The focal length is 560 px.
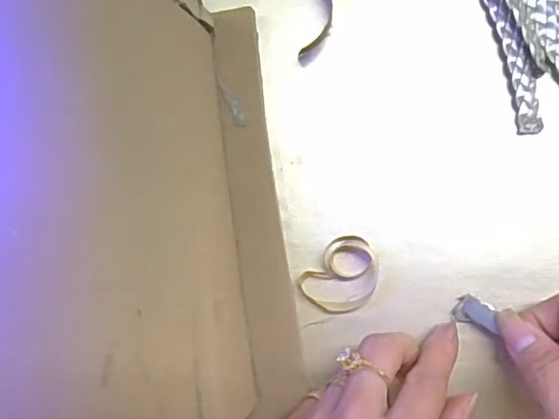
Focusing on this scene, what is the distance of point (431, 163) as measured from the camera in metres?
0.29

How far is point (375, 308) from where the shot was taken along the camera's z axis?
11.27 inches

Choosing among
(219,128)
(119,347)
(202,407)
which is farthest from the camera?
(219,128)

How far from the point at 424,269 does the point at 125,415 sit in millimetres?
161

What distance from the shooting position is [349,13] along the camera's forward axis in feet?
0.98

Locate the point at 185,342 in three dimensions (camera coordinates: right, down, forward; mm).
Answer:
(-36, 52, 219)

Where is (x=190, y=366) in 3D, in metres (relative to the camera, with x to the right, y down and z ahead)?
(-0.034, 0.061, 0.219)

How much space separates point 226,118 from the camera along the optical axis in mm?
284

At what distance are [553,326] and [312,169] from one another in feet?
0.45

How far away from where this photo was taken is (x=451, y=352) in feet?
0.85

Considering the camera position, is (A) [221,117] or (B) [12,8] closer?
(B) [12,8]

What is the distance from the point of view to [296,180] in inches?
11.49

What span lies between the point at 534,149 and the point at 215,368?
19.0cm

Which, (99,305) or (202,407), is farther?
(202,407)

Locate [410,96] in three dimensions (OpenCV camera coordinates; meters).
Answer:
(0.069, -0.060, 0.298)

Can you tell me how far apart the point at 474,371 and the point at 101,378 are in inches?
7.17

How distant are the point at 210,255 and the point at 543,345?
0.15m

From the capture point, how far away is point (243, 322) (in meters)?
0.27

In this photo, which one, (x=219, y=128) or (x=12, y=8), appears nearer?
(x=12, y=8)

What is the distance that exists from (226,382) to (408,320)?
0.10 m

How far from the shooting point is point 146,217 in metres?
0.21

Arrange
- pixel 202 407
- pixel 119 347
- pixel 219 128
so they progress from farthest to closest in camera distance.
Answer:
pixel 219 128
pixel 202 407
pixel 119 347

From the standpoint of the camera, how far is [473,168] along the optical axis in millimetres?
290
